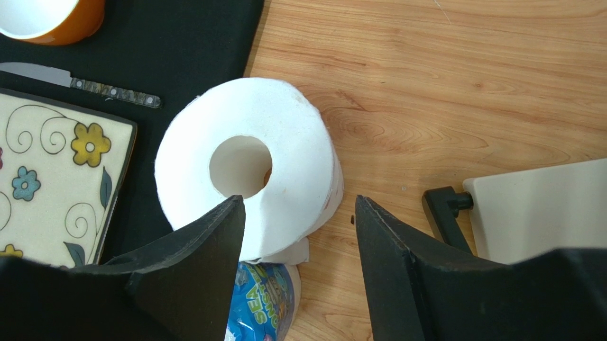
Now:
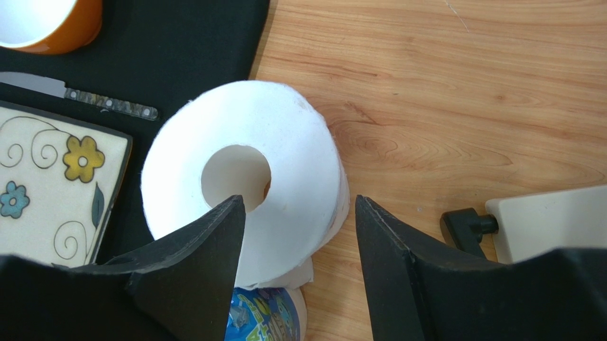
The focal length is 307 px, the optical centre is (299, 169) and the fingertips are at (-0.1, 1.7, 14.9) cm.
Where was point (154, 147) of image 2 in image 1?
[165, 139]
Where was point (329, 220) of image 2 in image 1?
[324, 201]
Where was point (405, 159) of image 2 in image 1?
[391, 142]
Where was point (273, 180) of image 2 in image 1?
[274, 167]
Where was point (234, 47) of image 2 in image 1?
[231, 39]
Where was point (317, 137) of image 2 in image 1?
[312, 128]
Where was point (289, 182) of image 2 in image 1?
[288, 169]
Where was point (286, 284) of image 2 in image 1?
[285, 261]
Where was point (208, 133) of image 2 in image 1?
[215, 125]
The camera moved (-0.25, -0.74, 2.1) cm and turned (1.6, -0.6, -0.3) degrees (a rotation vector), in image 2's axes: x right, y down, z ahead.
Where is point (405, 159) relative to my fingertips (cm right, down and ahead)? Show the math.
Match in image 1: (391, 142)
Lens distortion: small
Without the rotation = (391, 142) rotated by (-1.6, 0.6, 0.3) degrees = (394, 151)
Parallax in x = 394 - 405 = -11 px
Pixels from centre = 394 - 299 = 95 px
Depth = (focal length × move right - pixels from centre × move ahead) / parallax = (307 × (-0.25) - 95 × 2.1) / (-11) = (-76.75 - 199.5) / (-11) = -276.25 / (-11) = 25.1 cm
Right of the camera = (x - centre x) × depth / focal length = (405 - 299) × 25.1 / 307 = 8.7 cm
Down from the camera = (y - centre y) × depth / focal length = (159 - 169) × 25.1 / 307 = -0.8 cm
Offset = (right, down, depth) - fingertips = (8.7, -0.8, 25.1) - (-0.1, 1.7, 14.9) = (8.8, -2.5, 10.2) cm
Between the fingers? no
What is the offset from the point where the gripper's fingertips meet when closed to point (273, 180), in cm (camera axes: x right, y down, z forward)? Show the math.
Match in image 1: (274, 167)
Lens distortion: small
Without the rotation = (274, 167) rotated by (-1.6, 0.6, 0.3) degrees = (277, 175)
Parallax in y = 175 - 180 = -5 px, too small to triangulate
Depth by eye ≈ 15.5 cm
Right of the camera = (x - centre x) × depth / focal length = (273 - 299) × 15.5 / 307 = -1.3 cm
Down from the camera = (y - centre y) × depth / focal length = (180 - 169) × 15.5 / 307 = 0.6 cm
Offset = (right, down, depth) - fingertips = (-1.3, 0.6, 15.5) - (-0.1, 1.7, 14.9) = (-1.2, -1.1, 0.6) cm
Between the fingers? maybe
